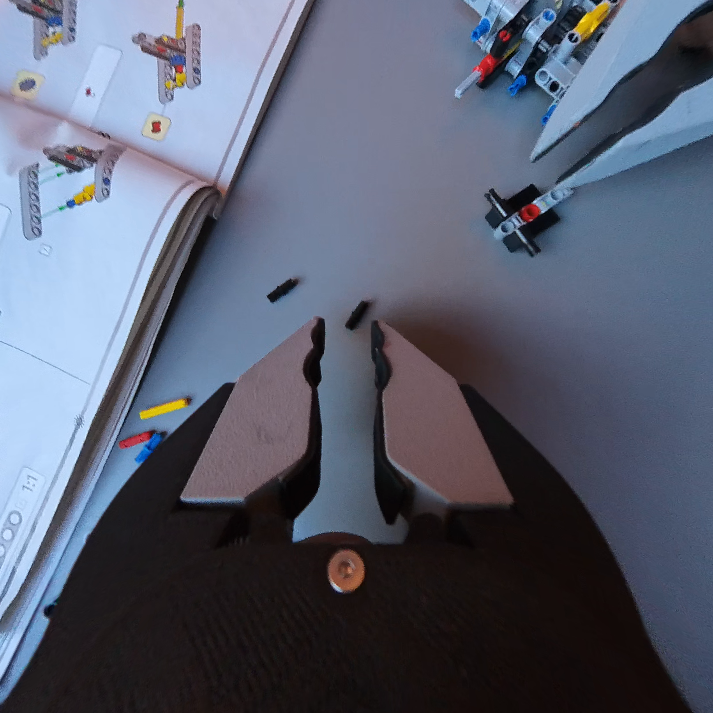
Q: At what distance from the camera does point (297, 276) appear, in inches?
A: 7 in
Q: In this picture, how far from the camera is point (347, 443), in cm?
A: 16 cm
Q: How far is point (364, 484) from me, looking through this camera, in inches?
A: 6 in
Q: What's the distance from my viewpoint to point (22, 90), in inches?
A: 7 in
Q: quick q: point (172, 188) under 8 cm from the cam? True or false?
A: false
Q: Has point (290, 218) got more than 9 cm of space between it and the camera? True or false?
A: true
